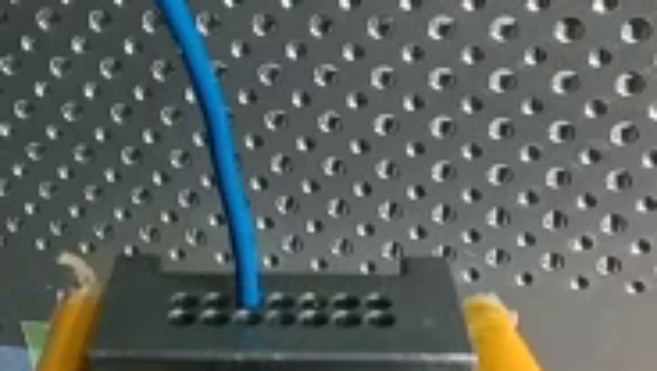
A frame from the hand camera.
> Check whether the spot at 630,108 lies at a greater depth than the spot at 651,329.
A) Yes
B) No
B) No
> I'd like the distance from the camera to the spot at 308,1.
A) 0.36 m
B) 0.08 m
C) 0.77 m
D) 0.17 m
A) 0.36 m
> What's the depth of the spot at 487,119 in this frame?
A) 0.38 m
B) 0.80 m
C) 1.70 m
A) 0.38 m
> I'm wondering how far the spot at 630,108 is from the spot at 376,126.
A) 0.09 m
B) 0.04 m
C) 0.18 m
A) 0.09 m
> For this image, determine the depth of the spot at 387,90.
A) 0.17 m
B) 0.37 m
B) 0.37 m
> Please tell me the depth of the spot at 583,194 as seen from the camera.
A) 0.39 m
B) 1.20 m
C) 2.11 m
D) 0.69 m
A) 0.39 m
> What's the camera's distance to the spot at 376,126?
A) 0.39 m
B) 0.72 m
A) 0.39 m
